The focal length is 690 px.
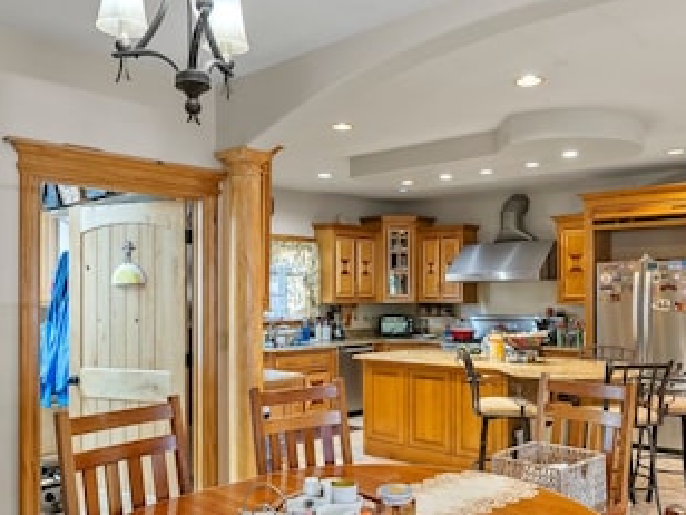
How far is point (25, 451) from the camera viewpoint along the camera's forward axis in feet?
9.99

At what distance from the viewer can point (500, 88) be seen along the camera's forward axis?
13.3 ft

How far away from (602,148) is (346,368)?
12.3ft

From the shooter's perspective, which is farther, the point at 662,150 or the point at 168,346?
the point at 662,150

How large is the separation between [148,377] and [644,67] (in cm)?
322

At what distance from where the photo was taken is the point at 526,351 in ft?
19.4

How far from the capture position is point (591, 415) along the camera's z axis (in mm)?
2480

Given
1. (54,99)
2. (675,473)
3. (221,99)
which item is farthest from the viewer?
(675,473)

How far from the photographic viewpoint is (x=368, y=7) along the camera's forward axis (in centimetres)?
286

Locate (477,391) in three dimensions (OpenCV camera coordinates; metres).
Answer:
(0.90, 0.90, 4.51)

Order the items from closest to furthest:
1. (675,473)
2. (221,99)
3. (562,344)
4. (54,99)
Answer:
(54,99), (221,99), (675,473), (562,344)

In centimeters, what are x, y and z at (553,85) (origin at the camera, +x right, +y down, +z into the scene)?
(120, -96, 399)

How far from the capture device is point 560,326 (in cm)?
732

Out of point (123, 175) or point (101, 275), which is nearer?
point (123, 175)

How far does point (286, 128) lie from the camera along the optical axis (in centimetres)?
361

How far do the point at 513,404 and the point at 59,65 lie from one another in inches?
127

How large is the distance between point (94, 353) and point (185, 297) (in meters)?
1.13

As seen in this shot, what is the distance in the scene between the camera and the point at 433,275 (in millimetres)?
8164

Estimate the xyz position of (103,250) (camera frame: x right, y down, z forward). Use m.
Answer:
(-1.55, -0.03, 4.51)

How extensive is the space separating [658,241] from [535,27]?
13.0 ft

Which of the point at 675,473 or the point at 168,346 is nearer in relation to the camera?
the point at 168,346

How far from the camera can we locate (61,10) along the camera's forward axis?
2.92 meters

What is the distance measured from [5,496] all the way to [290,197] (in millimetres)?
5041
